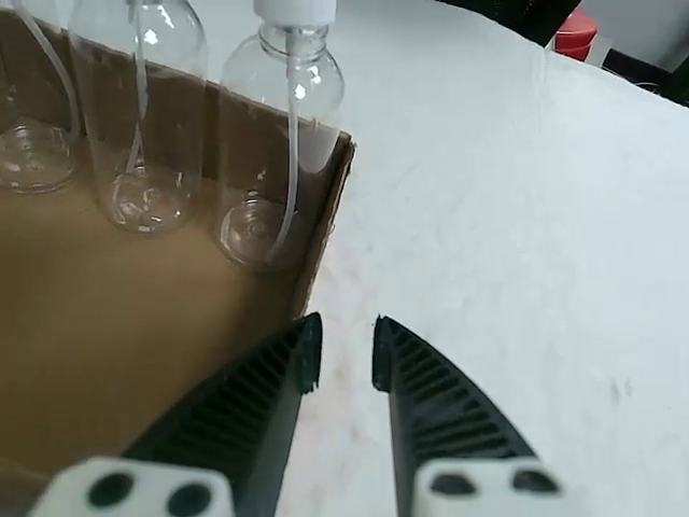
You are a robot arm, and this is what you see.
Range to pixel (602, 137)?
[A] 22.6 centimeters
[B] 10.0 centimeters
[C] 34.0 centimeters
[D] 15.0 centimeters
C
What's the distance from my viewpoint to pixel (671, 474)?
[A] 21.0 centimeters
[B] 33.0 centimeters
A
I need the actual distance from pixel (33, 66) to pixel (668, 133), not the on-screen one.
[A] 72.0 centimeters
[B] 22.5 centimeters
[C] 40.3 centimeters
C
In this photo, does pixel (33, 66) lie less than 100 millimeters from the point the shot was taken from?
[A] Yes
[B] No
B
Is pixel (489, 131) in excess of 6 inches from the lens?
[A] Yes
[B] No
A
